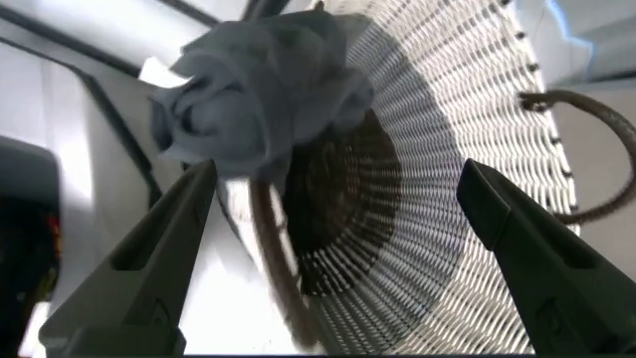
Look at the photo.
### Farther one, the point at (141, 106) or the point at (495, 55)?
the point at (141, 106)

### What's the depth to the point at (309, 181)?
0.701m

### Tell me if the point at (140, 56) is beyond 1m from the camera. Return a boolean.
false

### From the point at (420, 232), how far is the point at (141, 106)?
0.537m

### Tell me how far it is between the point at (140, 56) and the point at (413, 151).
0.507m

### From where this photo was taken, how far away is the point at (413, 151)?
0.541m

